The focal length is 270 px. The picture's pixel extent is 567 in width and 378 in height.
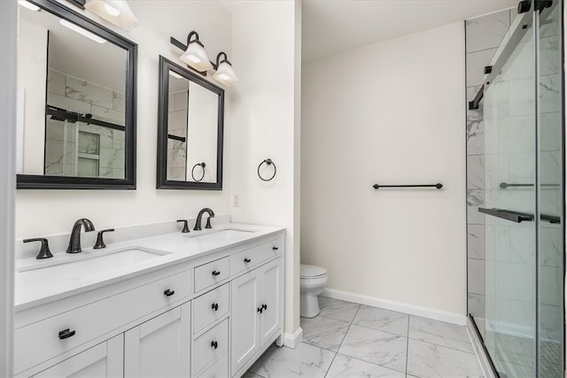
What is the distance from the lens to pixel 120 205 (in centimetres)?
140

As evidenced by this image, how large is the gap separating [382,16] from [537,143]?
1.61 m

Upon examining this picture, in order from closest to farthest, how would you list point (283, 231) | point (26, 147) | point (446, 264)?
1. point (26, 147)
2. point (283, 231)
3. point (446, 264)

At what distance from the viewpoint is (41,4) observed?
3.65 feet

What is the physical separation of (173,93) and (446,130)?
2169 mm

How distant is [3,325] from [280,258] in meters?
1.54

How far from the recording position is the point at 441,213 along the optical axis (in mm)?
2285

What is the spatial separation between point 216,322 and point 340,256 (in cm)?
170

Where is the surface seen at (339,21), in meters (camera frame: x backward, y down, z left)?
(-2.24, -1.41, -0.47)

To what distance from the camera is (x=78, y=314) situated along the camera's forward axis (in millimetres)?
746

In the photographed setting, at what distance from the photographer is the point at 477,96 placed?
2.02 metres

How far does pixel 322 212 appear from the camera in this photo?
279 centimetres

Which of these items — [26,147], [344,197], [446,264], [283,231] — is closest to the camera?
[26,147]

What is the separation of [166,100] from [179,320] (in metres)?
1.24

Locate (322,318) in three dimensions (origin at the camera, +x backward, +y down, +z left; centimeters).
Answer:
(-229, 111, -33)

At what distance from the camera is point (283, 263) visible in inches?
73.2

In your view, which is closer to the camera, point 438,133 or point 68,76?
point 68,76

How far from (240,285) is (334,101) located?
2.07 meters

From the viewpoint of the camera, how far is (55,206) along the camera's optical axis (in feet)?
3.77

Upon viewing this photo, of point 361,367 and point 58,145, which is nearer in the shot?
point 58,145

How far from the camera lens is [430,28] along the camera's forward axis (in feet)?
7.66

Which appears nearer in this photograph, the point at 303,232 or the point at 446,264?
the point at 446,264

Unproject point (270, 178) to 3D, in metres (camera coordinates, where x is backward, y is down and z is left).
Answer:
(-1.98, -0.08, 0.10)
